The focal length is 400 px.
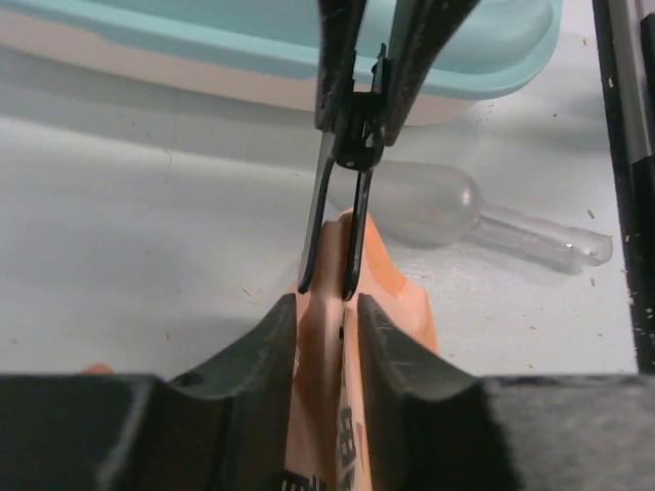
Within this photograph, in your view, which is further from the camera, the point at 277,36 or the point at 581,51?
the point at 581,51

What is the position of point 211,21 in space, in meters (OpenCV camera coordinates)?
(-0.070, -0.133, 0.233)

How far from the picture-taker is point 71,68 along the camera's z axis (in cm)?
31.0

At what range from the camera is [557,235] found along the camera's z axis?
0.340 metres

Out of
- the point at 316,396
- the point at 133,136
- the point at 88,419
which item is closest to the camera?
the point at 88,419

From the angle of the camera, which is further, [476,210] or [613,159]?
[613,159]

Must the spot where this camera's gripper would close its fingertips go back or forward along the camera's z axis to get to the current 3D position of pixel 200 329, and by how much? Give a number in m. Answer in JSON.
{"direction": "forward", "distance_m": 0.130}

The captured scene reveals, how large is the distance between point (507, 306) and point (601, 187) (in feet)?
0.516

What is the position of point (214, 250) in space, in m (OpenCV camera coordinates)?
(-0.086, 0.001, 0.294)

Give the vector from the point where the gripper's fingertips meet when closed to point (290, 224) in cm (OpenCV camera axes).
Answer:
(-3.0, -3.6, 15.9)

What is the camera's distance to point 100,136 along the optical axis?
0.986 feet

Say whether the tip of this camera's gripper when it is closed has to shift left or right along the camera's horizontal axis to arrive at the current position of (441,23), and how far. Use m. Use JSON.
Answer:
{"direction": "right", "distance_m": 0.027}

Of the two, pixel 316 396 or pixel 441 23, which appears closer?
pixel 441 23

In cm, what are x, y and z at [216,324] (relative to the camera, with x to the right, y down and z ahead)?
(-8.1, 5.4, 28.2)

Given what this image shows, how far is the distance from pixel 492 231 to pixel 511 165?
0.070 meters

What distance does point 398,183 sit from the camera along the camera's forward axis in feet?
1.023

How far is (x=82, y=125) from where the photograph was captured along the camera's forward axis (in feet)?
0.985

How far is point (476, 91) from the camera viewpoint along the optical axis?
25.5 cm

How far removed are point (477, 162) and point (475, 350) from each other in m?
0.162

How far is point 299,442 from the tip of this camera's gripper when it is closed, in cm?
5.4

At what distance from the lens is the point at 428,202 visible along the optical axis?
30.5 centimetres

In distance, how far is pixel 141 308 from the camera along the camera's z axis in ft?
0.905

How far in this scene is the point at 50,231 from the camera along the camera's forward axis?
0.278 m

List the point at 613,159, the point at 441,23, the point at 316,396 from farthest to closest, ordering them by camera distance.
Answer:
the point at 613,159 → the point at 316,396 → the point at 441,23

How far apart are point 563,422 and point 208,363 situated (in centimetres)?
6.9

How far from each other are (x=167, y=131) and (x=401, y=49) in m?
0.259

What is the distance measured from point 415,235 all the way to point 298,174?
10.5 cm
